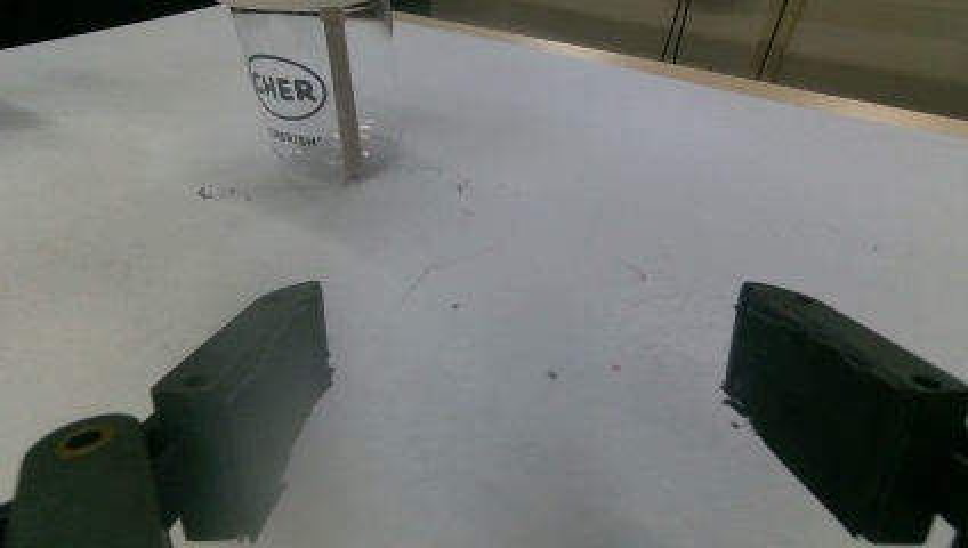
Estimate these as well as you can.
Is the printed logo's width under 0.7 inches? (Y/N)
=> N
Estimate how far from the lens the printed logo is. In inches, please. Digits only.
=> 8.7
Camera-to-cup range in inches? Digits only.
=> 8.3
